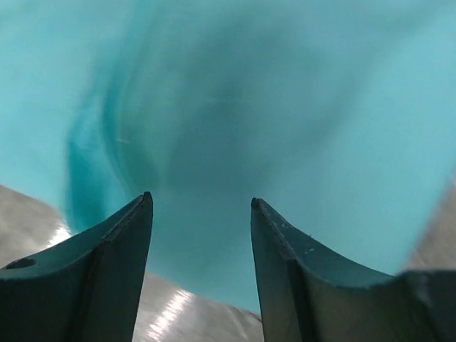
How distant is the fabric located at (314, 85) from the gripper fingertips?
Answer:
88 mm
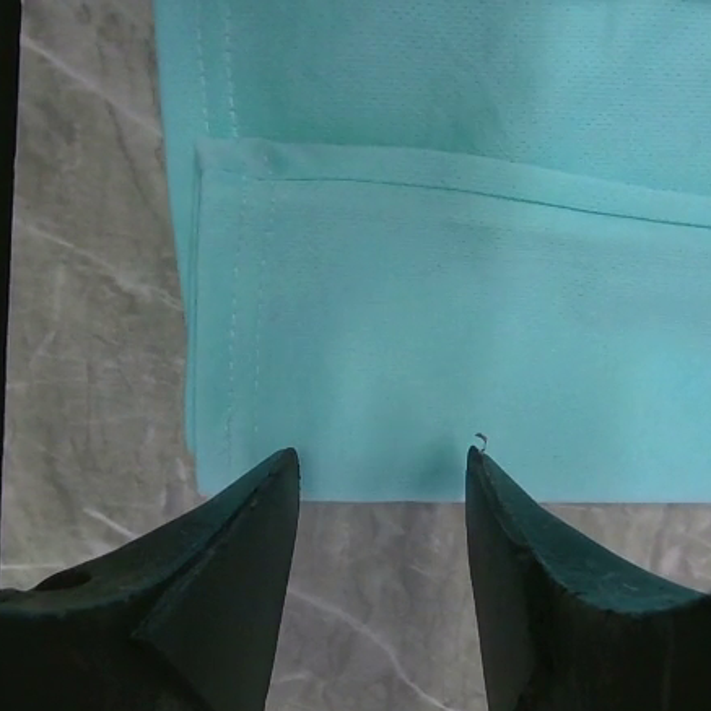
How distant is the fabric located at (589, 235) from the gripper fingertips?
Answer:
79 mm
